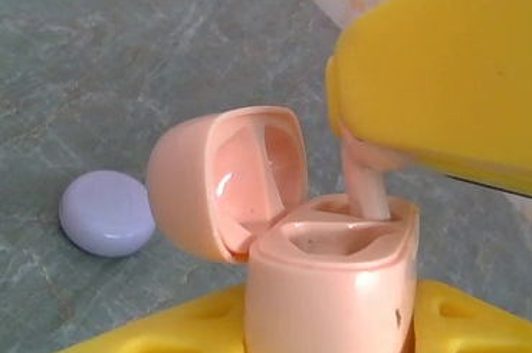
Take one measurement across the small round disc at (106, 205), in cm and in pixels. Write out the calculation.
Physical size ≈ 4.7 cm
Endpoints: (106, 171), (106, 257)
Size in the image = 257 - 171 = 86 px
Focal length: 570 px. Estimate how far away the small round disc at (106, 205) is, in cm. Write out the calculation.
Depth = focal length · physical size / size in the image = 570 · 4.7 / 86 = 31.2 cm
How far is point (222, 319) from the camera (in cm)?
7.8
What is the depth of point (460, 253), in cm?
49.3
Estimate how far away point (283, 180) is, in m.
0.097
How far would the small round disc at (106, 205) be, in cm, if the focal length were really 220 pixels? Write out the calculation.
Depth = focal length · physical size / size in the image = 220 · 4.7 / 86 = 12.0 cm
